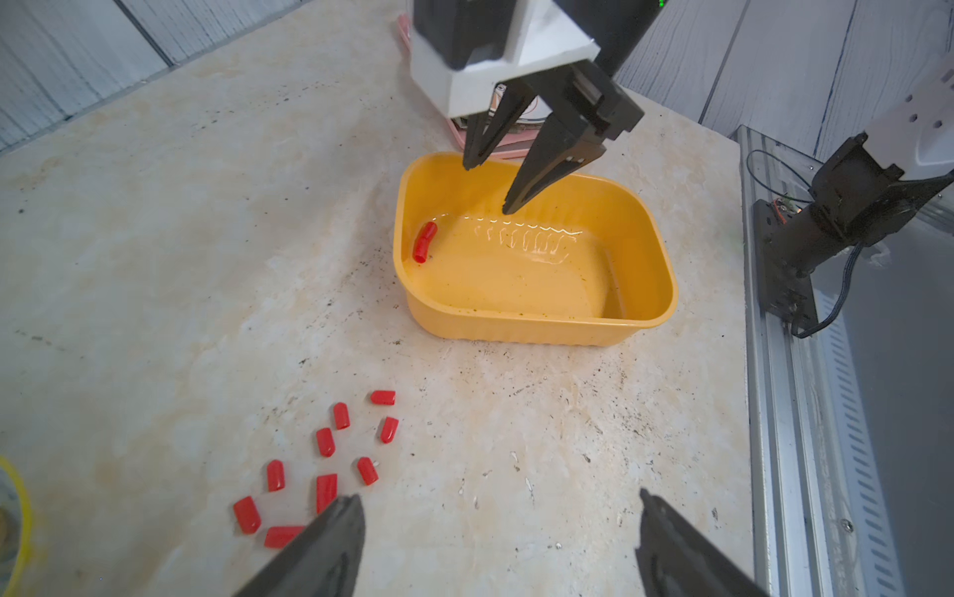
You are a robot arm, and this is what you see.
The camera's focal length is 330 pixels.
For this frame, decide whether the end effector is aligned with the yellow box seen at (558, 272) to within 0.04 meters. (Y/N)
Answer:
N
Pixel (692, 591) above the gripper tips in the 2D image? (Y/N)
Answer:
N.
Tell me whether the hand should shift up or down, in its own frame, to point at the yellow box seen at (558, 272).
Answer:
Down.
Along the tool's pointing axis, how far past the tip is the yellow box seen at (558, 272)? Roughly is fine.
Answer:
27 centimeters forward.
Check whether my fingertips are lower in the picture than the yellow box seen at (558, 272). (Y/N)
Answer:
Y.
